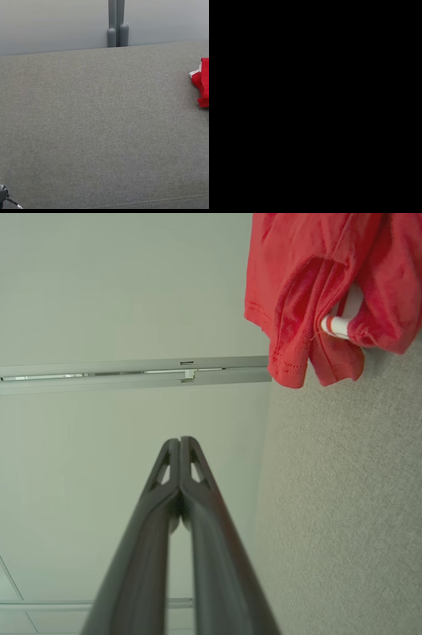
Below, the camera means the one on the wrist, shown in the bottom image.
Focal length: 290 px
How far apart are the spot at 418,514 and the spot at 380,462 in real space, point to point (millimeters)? Approximately 33 mm.
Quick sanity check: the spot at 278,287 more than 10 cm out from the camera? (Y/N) Y.
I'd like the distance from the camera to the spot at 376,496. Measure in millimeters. Approximately 191 mm.
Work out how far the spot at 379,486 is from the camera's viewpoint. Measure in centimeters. Approximately 19 cm.
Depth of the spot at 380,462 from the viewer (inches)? Approximately 7 in.
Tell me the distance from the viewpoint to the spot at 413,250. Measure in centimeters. Approximately 12 cm.
